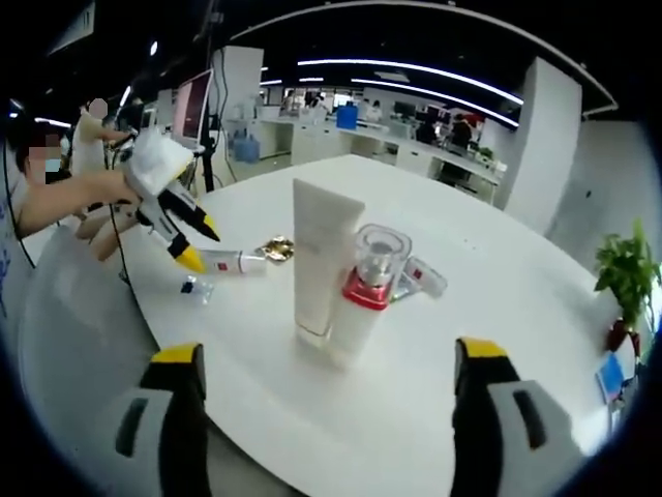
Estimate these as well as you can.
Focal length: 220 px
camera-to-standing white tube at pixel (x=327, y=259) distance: 16.4 cm
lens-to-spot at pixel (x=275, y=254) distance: 37.4 cm
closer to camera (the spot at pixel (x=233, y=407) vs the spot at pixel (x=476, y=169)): The spot at pixel (x=233, y=407)
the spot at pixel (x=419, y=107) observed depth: 411.0 cm
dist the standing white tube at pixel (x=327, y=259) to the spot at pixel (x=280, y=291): 17.0 cm
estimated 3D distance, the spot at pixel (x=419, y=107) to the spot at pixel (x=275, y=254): 552.6 cm
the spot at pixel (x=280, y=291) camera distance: 30.9 cm
